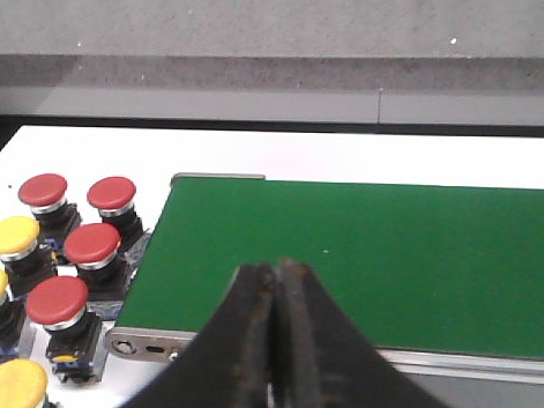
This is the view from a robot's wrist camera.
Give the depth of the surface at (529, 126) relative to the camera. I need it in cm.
58.4 cm

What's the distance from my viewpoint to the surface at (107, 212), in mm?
445 mm

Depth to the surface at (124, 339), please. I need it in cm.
35.3 cm

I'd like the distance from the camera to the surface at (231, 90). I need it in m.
0.600 m

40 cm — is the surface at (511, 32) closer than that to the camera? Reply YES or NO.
NO

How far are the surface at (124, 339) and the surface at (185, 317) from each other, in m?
0.039 m

